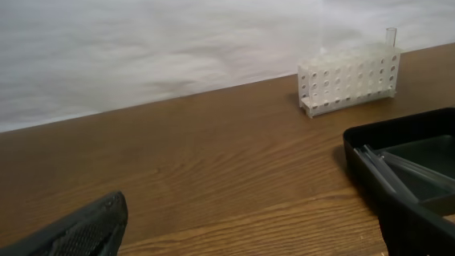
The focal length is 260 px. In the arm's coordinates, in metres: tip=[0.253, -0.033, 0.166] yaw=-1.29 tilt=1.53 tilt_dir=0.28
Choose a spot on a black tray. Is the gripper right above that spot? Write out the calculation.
Black tray: at (402, 124)
Going straight down, the gripper lands: below the image
Gap right in the image ≈ 0.180 m
Gap up in the image ≈ 0.255 m
Image right, in the arm's axes = (cos(yaw), sin(yaw)) = (cos(-1.29), sin(-1.29)) = (0.277, -0.961)
Image up, in the arm's axes = (-sin(yaw), cos(yaw)) = (0.961, 0.277)
Move = gap right * image right + gap up * image up = 0.180 * (0.277, -0.961) + 0.255 * (0.961, 0.277) = (0.295, -0.102) m
New position = tip + move = (0.253, -0.033) + (0.295, -0.102) = (0.548, -0.135) m
Distance to move = sqrt(0.295^2 + (-0.102)^2) = 0.312 m
Lined up (within 0.02 m)? 0.312 >= 0.02, so no
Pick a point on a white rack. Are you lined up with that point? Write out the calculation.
White rack: at (350, 81)
Going straight down, the gripper lands: below the image
Gap right in the image ≈ 0.141 m
Gap up in the image ≈ 0.379 m
Image right, in the arm's axes = (cos(yaw), sin(yaw)) = (cos(-1.29), sin(-1.29)) = (0.277, -0.961)
Image up, in the arm's axes = (-sin(yaw), cos(yaw)) = (0.961, 0.277)
Move = gap right * image right + gap up * image up = 0.141 * (0.277, -0.961) + 0.379 * (0.961, 0.277) = (0.403, -0.031) m
New position = tip + move = (0.253, -0.033) + (0.403, -0.031) = (0.656, -0.064) m
Distance to move = sqrt(0.403^2 + (-0.031)^2) = 0.404 m
Lined up (within 0.02 m)? 0.404 >= 0.02, so no
